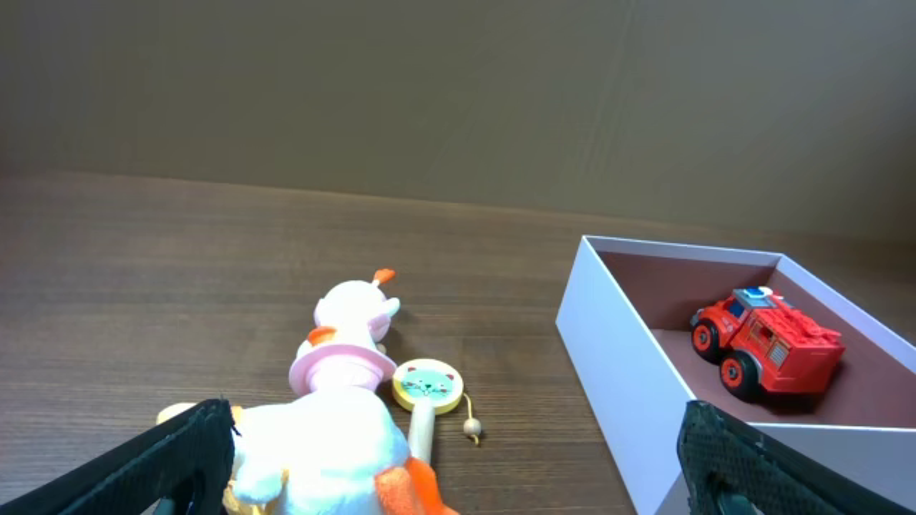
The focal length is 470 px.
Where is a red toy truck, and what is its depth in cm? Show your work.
Position in the image: (775, 351)
Opposite edges: (733, 392), (789, 304)
Apparent size = √((789 - 733)² + (392 - 304)²) = 104 px
Real size ≈ 8.2 cm
Distance from the camera = focal length · real size / apparent size = 470 · 8.2 / 104 = 37.1 cm
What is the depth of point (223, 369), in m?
0.323
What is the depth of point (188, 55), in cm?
51.3
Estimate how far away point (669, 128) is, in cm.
61.2
